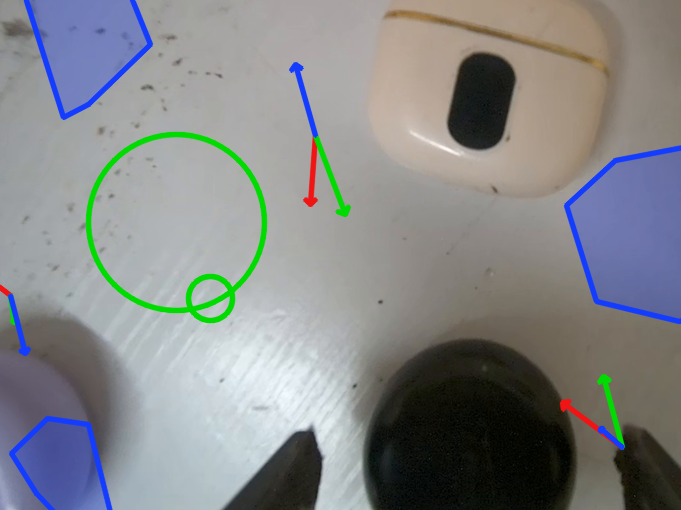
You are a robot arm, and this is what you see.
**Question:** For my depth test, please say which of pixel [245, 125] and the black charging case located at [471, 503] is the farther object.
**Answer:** pixel [245, 125]

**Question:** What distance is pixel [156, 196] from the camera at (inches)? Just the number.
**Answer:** 5.1

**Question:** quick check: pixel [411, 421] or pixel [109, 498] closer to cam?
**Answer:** pixel [411, 421]

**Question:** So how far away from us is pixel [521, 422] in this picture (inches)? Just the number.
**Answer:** 3.7

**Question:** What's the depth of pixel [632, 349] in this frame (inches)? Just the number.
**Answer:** 3.9

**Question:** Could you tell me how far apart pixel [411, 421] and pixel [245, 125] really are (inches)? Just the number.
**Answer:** 3.2

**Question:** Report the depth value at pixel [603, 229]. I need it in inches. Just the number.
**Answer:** 3.9

